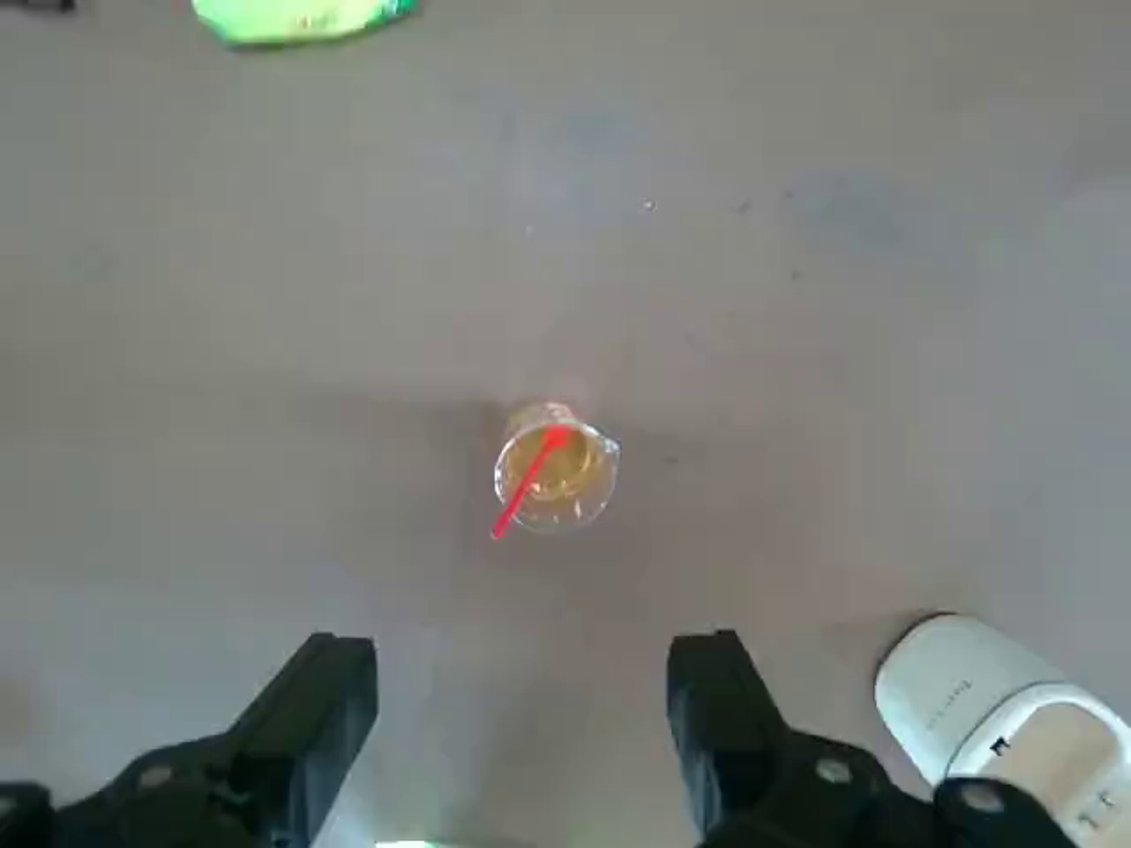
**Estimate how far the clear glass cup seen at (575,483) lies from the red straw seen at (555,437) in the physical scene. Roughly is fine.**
Approximately 0.04 m

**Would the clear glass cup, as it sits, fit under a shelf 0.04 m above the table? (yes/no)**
No

